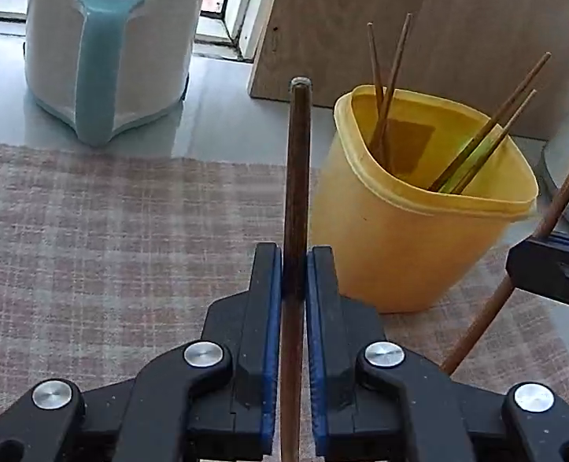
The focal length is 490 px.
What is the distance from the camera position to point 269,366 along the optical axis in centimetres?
8.3

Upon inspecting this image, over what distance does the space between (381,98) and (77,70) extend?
22.3cm

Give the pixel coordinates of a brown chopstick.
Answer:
(297, 175)

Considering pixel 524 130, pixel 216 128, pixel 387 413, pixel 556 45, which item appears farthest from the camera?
pixel 524 130

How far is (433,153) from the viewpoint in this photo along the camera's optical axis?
0.379 meters

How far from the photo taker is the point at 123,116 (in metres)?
0.401

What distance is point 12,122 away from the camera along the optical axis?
0.391 metres

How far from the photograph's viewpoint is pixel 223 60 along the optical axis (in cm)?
56.7

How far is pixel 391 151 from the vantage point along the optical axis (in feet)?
1.231

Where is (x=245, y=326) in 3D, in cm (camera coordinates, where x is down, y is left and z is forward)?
(1.8, 0.7, 9.1)

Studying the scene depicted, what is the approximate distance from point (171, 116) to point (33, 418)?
0.433m

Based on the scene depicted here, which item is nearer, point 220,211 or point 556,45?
point 220,211

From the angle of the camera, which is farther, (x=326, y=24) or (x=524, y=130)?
(x=524, y=130)

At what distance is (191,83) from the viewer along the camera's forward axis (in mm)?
516

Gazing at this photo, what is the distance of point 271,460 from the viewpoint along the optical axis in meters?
0.278

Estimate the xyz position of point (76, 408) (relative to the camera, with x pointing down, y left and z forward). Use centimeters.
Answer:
(3.0, 3.3, 6.9)

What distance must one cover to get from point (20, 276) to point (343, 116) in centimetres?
24.6

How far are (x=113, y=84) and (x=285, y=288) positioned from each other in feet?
0.901
